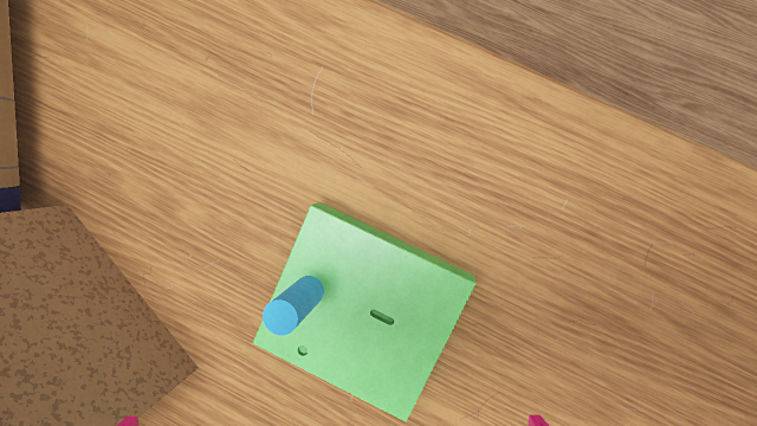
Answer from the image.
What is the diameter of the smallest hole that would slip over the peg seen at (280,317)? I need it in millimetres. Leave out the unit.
16

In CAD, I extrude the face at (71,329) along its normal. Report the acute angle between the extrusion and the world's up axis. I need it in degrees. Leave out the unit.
90

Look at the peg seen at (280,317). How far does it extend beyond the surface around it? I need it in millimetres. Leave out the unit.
42

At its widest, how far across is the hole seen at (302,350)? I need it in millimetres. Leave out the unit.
6

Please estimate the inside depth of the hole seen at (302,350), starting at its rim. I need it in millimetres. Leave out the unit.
3

